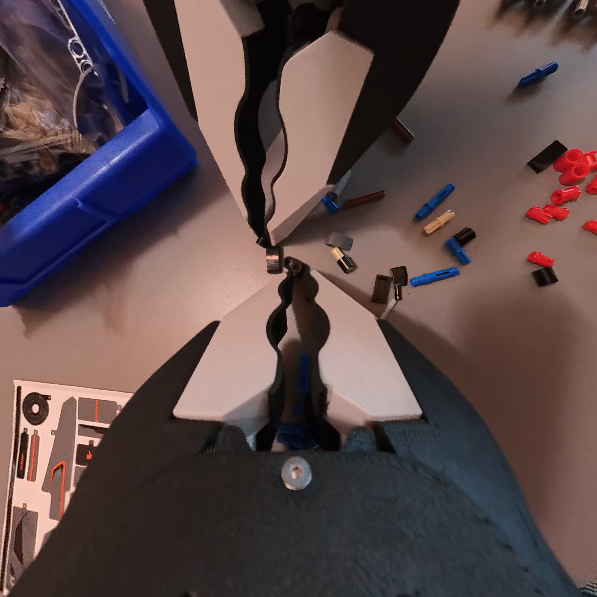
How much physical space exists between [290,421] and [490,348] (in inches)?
4.64

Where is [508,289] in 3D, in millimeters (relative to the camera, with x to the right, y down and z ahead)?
(111, -5, 133)

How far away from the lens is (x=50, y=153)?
0.157m

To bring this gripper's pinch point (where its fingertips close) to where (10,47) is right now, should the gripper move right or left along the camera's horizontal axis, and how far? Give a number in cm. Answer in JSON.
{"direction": "left", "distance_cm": 10.9}

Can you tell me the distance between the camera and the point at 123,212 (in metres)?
0.153

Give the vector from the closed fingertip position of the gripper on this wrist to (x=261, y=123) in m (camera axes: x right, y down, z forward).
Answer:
(-0.017, -0.066, -0.035)

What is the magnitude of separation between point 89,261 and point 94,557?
0.662 ft

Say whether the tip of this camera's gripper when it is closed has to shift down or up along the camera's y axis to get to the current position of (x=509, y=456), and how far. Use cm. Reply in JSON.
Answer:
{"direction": "down", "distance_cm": 9.6}

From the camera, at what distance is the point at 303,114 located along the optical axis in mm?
83

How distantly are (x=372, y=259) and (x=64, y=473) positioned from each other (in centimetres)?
25.5

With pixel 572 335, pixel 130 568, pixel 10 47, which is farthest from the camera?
pixel 572 335

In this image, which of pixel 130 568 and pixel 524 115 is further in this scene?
pixel 524 115

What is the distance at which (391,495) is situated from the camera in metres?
0.046

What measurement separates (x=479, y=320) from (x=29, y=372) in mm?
306

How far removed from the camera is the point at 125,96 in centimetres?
14.0

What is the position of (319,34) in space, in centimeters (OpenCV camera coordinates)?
(0.6, -7.8, 7.4)

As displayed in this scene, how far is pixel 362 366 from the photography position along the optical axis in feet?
0.249

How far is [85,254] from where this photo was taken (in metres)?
0.186

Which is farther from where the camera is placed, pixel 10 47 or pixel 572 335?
pixel 572 335

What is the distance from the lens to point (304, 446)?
0.144 metres

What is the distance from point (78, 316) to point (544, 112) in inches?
12.52

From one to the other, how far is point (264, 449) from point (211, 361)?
0.101m

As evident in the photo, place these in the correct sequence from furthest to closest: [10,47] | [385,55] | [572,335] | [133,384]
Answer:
[133,384], [572,335], [10,47], [385,55]

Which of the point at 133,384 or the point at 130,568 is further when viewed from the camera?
the point at 133,384

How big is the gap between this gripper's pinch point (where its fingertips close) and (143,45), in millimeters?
213

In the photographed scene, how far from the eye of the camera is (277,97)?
0.082 m

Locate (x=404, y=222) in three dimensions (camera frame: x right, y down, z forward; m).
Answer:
(0.061, -0.044, 0.145)
